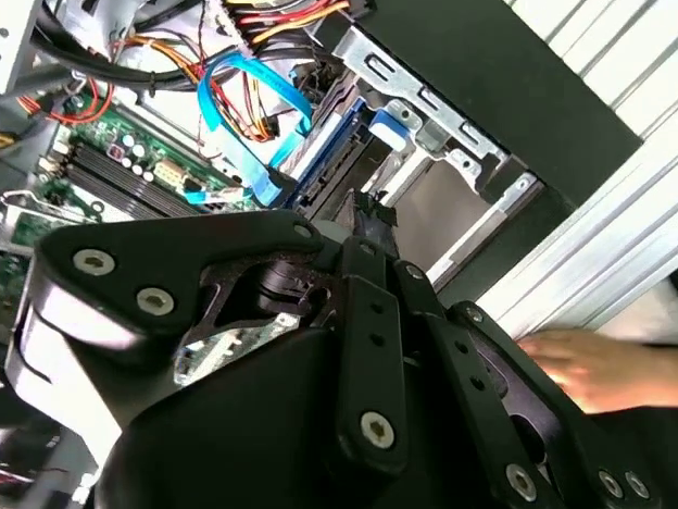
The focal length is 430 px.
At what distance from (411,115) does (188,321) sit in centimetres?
13.8

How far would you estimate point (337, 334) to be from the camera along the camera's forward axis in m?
0.088

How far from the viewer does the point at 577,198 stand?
18.0 centimetres

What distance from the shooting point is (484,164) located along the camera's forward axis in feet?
0.615

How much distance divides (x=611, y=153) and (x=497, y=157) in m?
0.044

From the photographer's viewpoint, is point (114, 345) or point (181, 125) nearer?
point (114, 345)

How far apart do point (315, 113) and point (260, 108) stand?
0.034m

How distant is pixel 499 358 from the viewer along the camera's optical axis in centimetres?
11.1

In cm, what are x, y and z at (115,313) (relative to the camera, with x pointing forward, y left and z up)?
(6.5, 3.4, -0.9)

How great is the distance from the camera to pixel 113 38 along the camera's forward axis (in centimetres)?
24.9

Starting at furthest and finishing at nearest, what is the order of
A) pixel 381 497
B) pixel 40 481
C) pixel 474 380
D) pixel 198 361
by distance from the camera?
pixel 198 361 → pixel 40 481 → pixel 474 380 → pixel 381 497

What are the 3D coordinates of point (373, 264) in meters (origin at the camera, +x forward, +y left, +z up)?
(0.116, -0.009, -0.003)

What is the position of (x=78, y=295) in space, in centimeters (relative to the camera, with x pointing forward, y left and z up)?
(6.4, 3.9, -0.6)

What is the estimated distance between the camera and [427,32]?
149mm

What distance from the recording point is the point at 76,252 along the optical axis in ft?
0.232

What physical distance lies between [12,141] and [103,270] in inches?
12.03

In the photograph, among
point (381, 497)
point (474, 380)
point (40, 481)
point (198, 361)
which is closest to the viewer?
point (381, 497)

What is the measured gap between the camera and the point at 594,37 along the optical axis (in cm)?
30.7

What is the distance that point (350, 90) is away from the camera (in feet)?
0.720

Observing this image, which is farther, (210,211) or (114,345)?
(210,211)

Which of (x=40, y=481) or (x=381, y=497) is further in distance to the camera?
(x=40, y=481)

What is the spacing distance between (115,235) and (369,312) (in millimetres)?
52

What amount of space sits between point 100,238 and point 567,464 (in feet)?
0.334
